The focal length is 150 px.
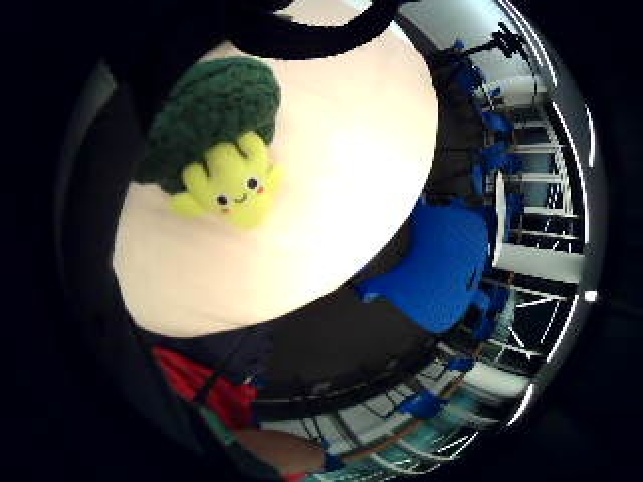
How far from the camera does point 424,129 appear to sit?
253mm

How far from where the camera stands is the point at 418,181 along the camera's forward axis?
0.876 feet

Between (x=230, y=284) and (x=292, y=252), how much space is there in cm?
8.4

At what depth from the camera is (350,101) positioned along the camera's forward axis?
173 millimetres

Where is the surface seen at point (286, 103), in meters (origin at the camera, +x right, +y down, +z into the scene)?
(-0.047, -0.152, 0.141)

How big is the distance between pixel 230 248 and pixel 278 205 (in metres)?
0.071

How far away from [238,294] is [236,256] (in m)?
0.049

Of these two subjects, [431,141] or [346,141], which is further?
[431,141]

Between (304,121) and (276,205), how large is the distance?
0.354ft

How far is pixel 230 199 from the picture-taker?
10.3 cm

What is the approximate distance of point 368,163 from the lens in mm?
205

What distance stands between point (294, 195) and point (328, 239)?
72 mm

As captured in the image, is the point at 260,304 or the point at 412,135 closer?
the point at 260,304

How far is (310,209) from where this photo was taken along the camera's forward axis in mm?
181

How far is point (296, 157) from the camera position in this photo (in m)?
0.161

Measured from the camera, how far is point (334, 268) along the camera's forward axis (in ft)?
0.695

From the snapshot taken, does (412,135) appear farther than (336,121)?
Yes

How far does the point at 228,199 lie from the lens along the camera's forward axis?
0.337ft

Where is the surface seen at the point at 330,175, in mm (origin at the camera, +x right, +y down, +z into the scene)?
(5, -71, 183)

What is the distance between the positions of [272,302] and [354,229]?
14.9cm

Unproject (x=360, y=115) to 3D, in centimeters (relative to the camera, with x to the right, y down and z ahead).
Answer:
(5.0, -17.2, 18.5)
